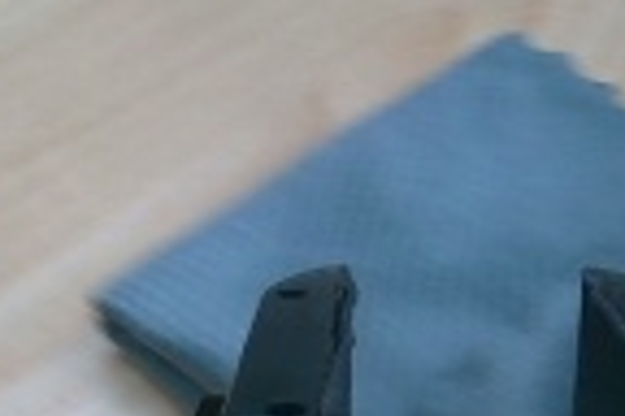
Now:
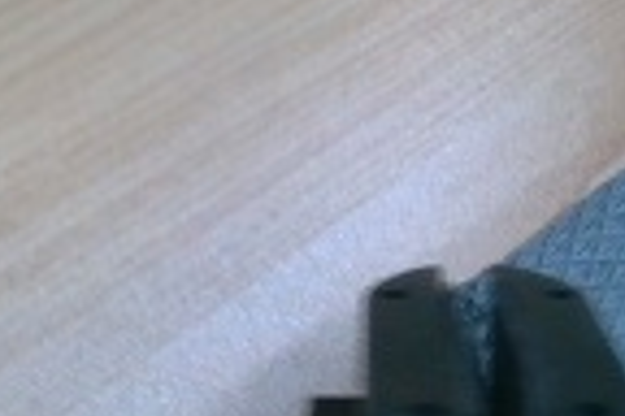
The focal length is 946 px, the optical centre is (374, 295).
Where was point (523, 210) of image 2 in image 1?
[203, 224]
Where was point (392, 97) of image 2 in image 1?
[118, 167]
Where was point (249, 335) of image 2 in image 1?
[15, 312]
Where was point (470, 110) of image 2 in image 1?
[171, 170]
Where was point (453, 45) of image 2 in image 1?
[161, 133]
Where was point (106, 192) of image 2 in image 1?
out of view
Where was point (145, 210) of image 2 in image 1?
out of view
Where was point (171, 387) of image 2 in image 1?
out of view
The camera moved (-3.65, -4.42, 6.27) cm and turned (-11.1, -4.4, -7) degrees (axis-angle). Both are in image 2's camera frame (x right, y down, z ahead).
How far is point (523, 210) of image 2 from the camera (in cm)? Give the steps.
Match in image 1: (203, 224)
Lens distortion: small
Without the rotation = (203, 224) rotated by (11.1, 4.4, 7) degrees = (294, 20)
Parallax in x = 294 - 523 = -229 px
Pixels from centre = 294 - 374 = -80 px
Depth = (focal length * move right - pixels from centre * move ahead) / parallax = (946 * (-3.65) - (-80) * 6.27) / (-229) = (-3452.9 - (-501.6)) / (-229) = -2951.3 / (-229) = 12.9 cm
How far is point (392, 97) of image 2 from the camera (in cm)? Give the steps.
Match in image 1: (118, 167)
Lens distortion: small
Without the rotation = (118, 167) rotated by (11.1, 4.4, 7) degrees = (213, -50)
Parallax in x = 213 - 392 = -179 px
Pixels from centre = 213 - 374 = -161 px
Depth = (focal length * move right - pixels from centre * move ahead) / parallax = (946 * (-3.65) - (-161) * 6.27) / (-179) = (-3452.9 - (-1009.47)) / (-179) = -2443.43 / (-179) = 13.7 cm
